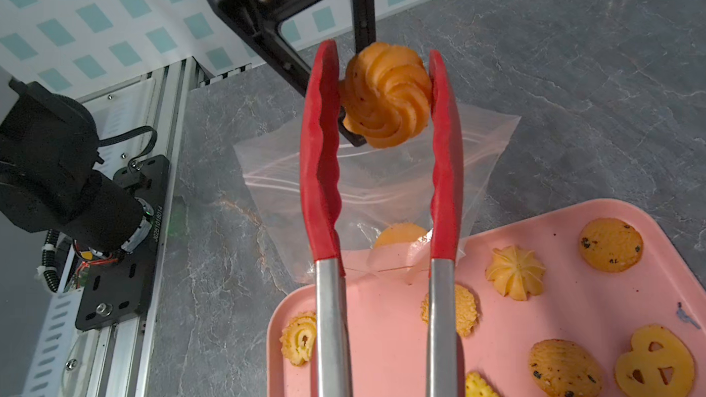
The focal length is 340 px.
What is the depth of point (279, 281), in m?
0.31
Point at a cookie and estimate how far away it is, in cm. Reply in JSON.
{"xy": [567, 372], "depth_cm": 21.3}
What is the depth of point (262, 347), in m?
0.28
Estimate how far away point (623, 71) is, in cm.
34.1
